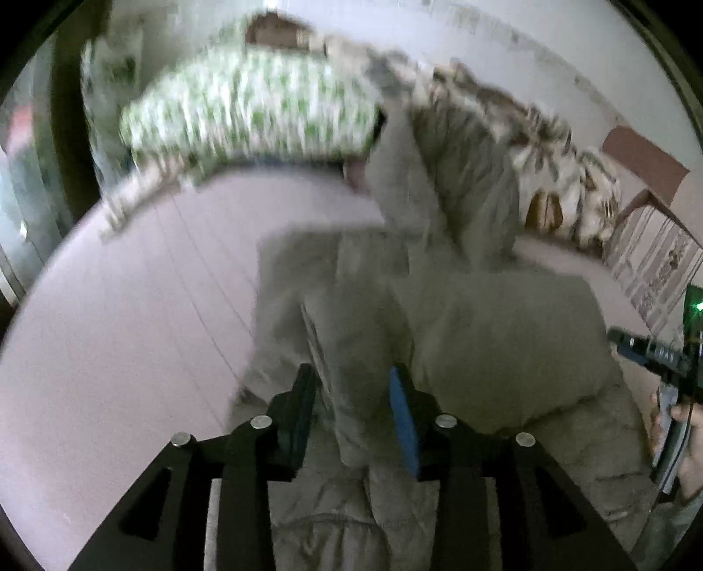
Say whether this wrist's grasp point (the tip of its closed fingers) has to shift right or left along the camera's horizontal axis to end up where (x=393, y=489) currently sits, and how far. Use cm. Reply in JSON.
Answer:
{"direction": "right", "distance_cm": 3.0}

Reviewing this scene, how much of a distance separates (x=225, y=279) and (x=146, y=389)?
156 millimetres

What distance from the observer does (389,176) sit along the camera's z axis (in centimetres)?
33.1

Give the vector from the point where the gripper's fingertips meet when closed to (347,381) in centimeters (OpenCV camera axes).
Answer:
(-0.1, 1.2, 2.3)

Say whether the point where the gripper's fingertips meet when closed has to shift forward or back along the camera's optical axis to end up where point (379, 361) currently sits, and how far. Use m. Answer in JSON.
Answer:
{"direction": "forward", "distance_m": 0.033}

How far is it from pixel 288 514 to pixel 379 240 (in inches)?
10.55

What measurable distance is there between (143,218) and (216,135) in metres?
0.19

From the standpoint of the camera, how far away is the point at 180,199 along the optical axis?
0.39m

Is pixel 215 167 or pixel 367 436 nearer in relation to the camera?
pixel 367 436

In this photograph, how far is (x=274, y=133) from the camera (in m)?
0.37

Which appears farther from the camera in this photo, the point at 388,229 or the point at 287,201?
the point at 287,201

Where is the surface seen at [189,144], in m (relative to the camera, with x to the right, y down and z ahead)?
(-0.294, -0.287, 0.367)

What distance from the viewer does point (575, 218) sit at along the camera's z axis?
0.48 m

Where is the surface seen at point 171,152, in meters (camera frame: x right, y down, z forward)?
(-0.341, -0.284, 0.374)

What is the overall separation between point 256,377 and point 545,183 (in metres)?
0.71

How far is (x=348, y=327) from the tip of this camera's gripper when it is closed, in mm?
45

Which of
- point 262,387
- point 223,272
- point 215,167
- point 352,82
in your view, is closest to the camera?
point 262,387

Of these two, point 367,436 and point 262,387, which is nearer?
point 367,436

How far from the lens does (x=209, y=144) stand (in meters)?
0.38

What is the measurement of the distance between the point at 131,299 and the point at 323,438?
0.891 feet

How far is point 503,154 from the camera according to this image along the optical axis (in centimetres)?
36.8

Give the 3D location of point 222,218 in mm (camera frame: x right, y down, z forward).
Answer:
(-196, -127, 369)

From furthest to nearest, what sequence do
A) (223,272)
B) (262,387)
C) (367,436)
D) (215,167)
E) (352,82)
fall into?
(215,167) > (352,82) > (223,272) > (262,387) > (367,436)

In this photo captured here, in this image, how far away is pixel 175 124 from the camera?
335 mm

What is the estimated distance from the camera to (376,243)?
11.21 inches

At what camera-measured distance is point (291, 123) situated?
1.182 feet

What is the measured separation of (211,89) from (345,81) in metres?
0.24
